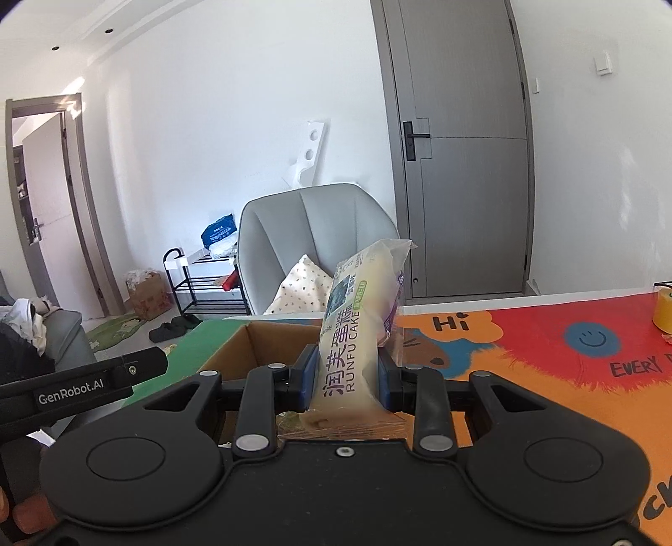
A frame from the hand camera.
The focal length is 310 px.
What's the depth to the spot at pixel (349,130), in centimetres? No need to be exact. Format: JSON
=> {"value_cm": 165}
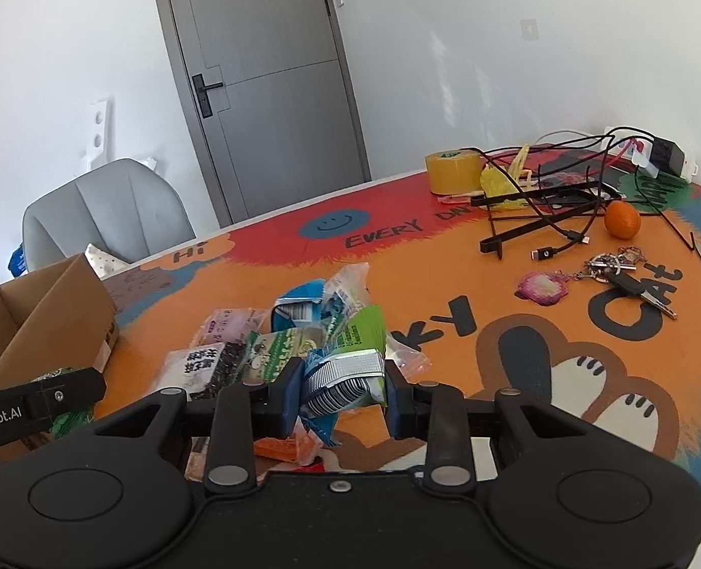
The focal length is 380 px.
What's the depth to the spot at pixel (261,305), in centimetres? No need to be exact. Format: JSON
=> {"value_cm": 35}
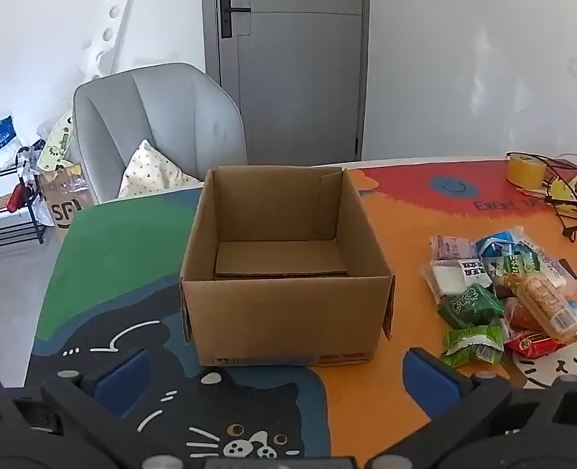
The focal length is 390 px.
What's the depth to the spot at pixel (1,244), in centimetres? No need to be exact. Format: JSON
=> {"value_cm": 175}
